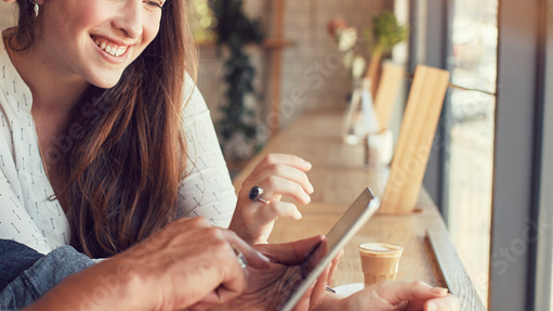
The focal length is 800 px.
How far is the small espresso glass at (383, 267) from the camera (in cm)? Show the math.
Opposite edges: (358, 250), (403, 250)
Actual span ≈ 8.0 cm
Apparent span = 403 - 358 = 45 px
Depth = focal length × actual span / apparent span = 800 × 8.0 / 45 = 142.2 cm
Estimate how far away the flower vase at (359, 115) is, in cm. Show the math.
Opposite edges: (361, 79), (361, 141)
Actual span ≈ 31.2 cm
Apparent span = 141 - 79 = 62 px
Depth = focal length × actual span / apparent span = 800 × 31.2 / 62 = 402.6 cm
